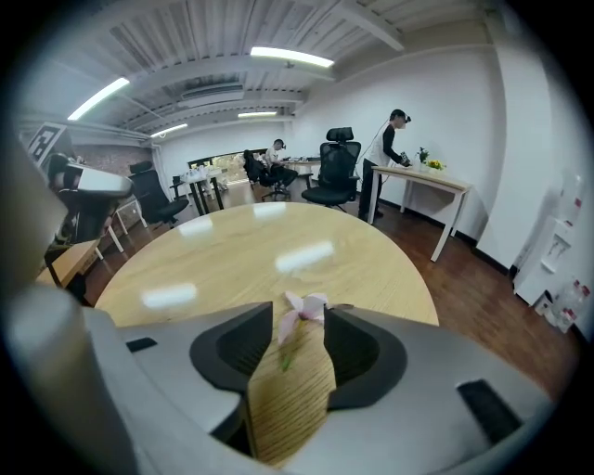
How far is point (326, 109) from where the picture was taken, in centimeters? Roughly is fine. 267cm
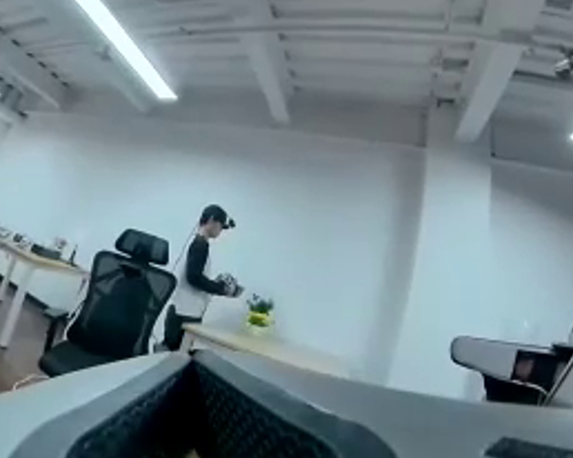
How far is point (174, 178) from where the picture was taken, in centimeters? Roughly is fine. 314cm
